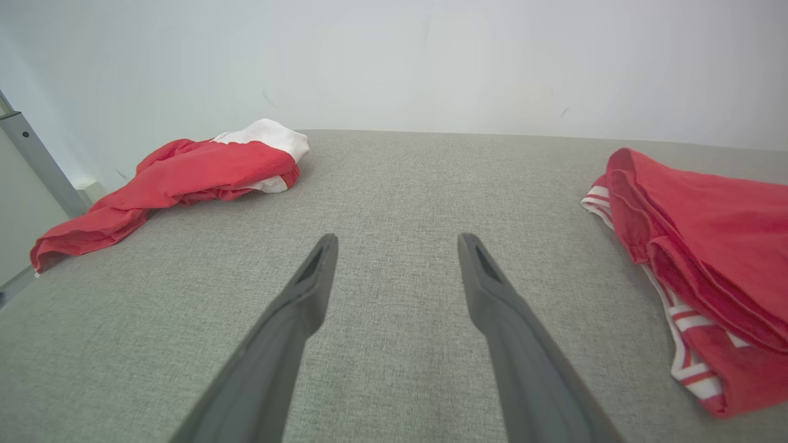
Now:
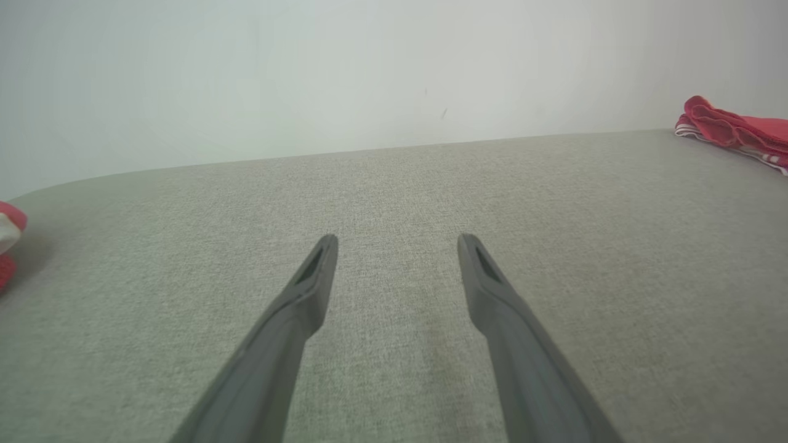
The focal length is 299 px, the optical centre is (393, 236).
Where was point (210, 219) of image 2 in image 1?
[408, 163]
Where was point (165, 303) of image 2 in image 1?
[398, 201]
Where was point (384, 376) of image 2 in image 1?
[538, 254]
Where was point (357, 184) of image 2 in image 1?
[505, 155]
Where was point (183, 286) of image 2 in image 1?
[406, 194]
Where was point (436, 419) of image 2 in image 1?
[570, 277]
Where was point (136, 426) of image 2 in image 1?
[402, 249]
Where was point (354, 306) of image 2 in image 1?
[516, 220]
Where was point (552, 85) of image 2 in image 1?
[681, 97]
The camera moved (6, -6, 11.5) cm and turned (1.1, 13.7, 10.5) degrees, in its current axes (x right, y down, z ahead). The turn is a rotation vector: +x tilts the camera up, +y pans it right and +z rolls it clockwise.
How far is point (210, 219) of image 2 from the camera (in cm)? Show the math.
In image 1: (408, 163)
Lens distortion: small
Without the rotation = (408, 163) rotated by (-1.1, -13.7, -10.5) degrees = (323, 173)
Disparity in x = 323 - 210 = 113 px
Pixels from centre = 323 - 393 = -70 px
Depth = (focal length · move right - pixels from centre · move ahead) / disparity = (299 · 6 - (-70) · 11.5) / 113 = (1794 - (-805)) / 113 = 2599 / 113 = 23.0 cm
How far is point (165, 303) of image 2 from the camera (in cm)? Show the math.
In image 1: (398, 201)
Lens distortion: small
Without the rotation = (398, 201) rotated by (-1.1, -13.7, -10.5) degrees = (320, 212)
Disparity in x = 320 - 165 = 155 px
Pixels from centre = 320 - 393 = -73 px
Depth = (focal length · move right - pixels from centre · move ahead) / disparity = (299 · 6 - (-73) · 11.5) / 155 = (1794 - (-839.5)) / 155 = 2633.5 / 155 = 17.0 cm
